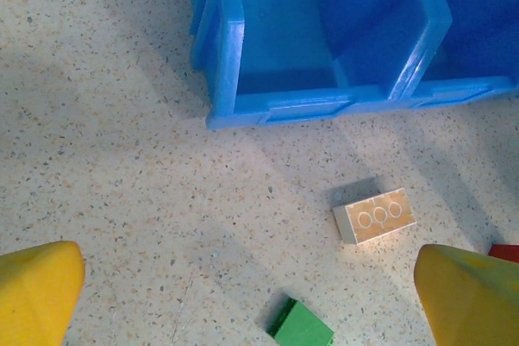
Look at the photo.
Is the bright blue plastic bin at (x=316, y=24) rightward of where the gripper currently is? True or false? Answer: true
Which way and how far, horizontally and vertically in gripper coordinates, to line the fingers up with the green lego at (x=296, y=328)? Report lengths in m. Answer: right by 0.036 m; down by 0.159 m
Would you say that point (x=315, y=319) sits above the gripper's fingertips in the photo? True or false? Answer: false
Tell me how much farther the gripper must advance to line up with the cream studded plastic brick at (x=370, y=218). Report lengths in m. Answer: 0.150 m
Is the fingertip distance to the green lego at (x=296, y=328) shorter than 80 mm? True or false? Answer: false
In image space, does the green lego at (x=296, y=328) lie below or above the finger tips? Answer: below
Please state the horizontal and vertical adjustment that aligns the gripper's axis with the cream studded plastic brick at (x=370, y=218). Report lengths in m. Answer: right by 0.101 m; down by 0.111 m
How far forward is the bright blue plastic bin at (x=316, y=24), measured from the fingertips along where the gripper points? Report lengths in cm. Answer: 28.3 cm
